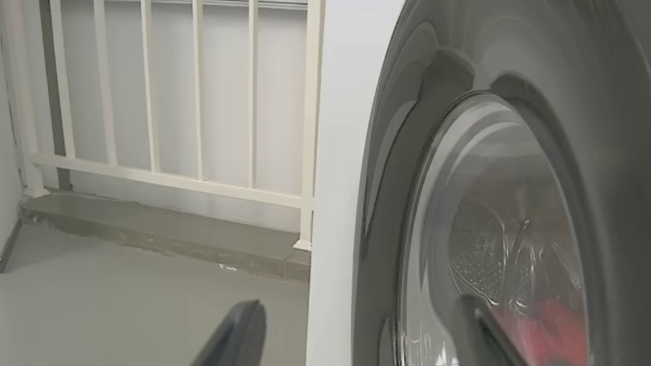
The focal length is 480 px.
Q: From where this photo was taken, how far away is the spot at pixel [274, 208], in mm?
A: 1513 millimetres
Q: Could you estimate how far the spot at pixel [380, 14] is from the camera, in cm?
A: 48.5 centimetres
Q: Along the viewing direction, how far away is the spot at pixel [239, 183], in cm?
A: 146.3 centimetres
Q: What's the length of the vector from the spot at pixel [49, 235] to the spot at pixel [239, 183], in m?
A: 0.796 metres
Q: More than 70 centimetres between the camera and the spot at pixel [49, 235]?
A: Yes
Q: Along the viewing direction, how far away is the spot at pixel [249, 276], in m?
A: 1.457 metres
